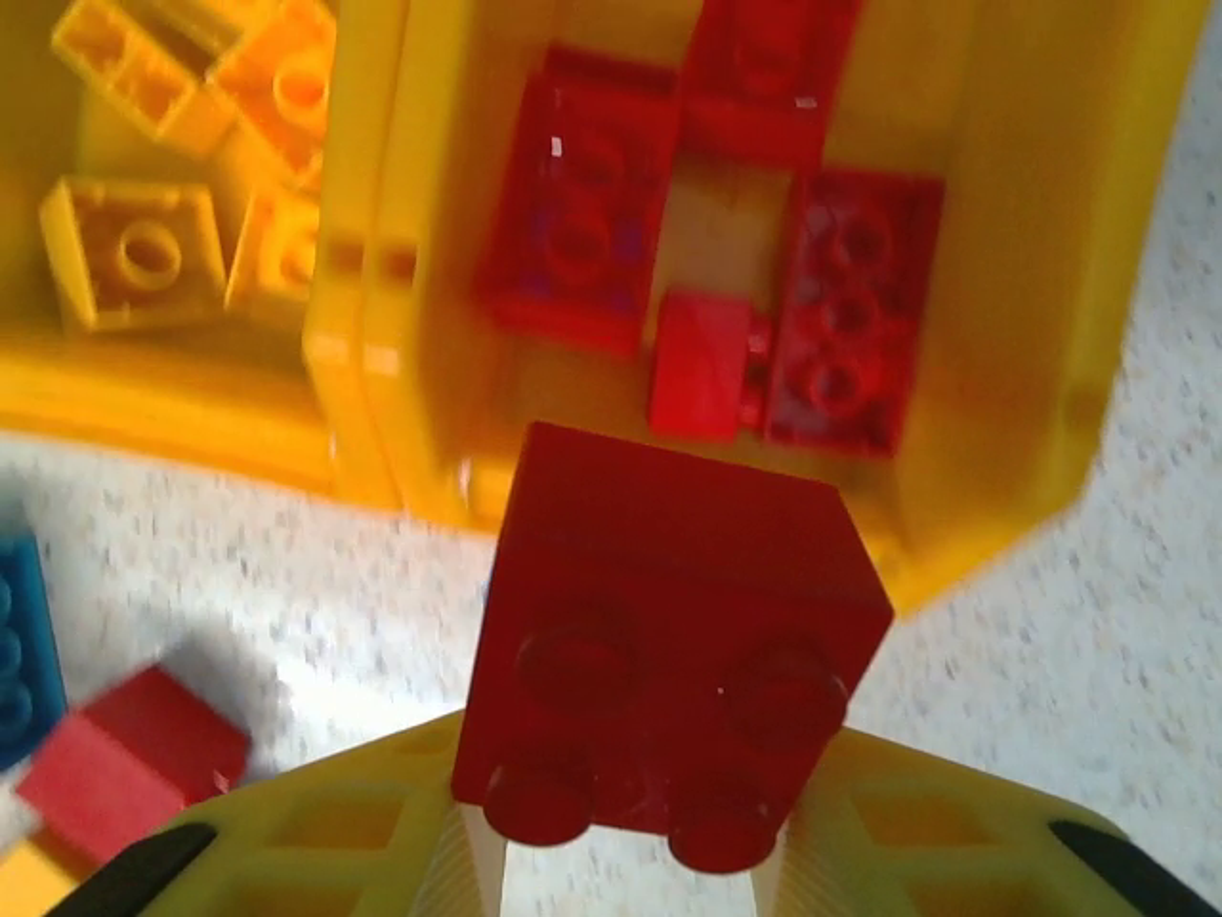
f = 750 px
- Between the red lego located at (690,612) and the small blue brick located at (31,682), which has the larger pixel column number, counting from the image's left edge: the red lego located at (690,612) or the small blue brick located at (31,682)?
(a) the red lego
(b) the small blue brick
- a
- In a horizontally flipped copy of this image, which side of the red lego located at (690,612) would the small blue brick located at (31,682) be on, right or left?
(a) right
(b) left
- a
